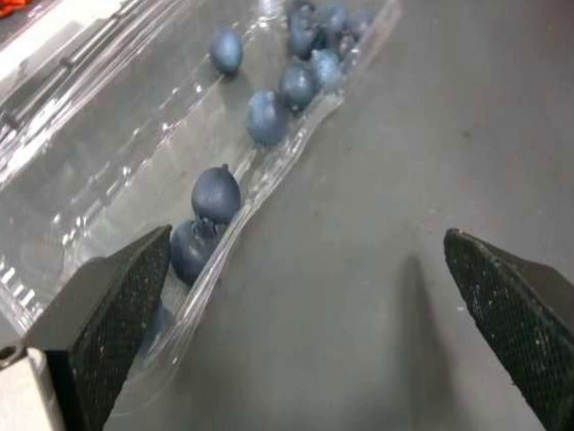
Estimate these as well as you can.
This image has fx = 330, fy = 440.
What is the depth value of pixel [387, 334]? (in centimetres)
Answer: 12 cm or so.
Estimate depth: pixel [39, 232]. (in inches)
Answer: The depth is 6 in.
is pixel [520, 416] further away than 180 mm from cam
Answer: No.
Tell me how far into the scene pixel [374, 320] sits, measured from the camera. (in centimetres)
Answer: I'd estimate 13 cm.
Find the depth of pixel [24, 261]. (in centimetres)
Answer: Looks like 14 cm.
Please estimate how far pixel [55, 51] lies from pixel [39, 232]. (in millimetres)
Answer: Estimated: 114 mm.
